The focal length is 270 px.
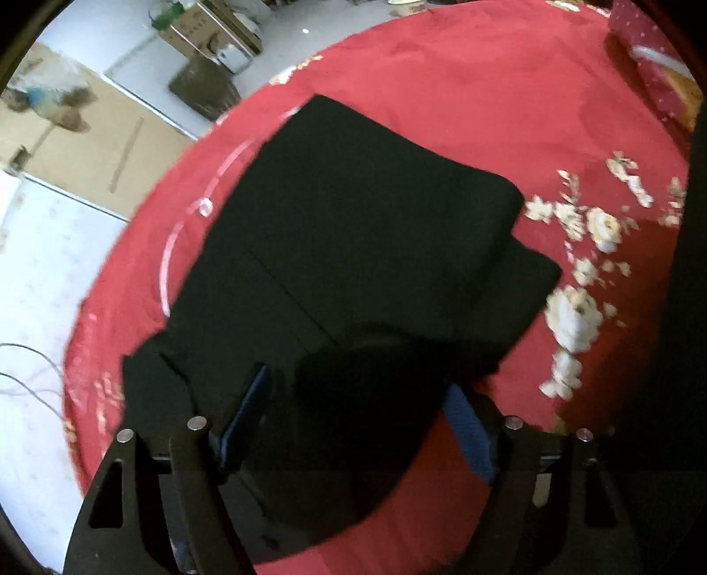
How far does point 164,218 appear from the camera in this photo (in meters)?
0.255

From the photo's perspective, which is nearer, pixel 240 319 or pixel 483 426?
pixel 483 426

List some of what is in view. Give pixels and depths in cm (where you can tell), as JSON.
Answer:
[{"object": "bedspread", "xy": [486, 89], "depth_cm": 12.8}, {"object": "red patterned box", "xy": [653, 66]}, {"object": "pants", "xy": [353, 247], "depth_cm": 13.0}]

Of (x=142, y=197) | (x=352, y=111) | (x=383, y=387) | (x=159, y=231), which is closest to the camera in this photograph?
(x=383, y=387)

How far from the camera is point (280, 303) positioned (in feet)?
0.469

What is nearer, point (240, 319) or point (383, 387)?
point (383, 387)

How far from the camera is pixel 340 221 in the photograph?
13.5 centimetres

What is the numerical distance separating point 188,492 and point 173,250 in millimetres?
240

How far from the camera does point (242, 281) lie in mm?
156

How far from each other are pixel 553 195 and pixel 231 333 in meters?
0.199

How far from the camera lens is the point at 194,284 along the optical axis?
6.87 inches

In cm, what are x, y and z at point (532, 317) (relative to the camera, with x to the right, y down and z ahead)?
(7.5, 0.9, 9.5)

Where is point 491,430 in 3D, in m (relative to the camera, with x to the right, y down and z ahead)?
(0.042, 0.040, 0.067)

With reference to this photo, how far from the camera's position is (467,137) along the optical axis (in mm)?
128

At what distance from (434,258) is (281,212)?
0.092 m

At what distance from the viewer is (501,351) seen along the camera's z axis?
0.323ft

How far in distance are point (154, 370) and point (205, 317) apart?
0.092m

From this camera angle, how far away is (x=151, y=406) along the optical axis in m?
0.188
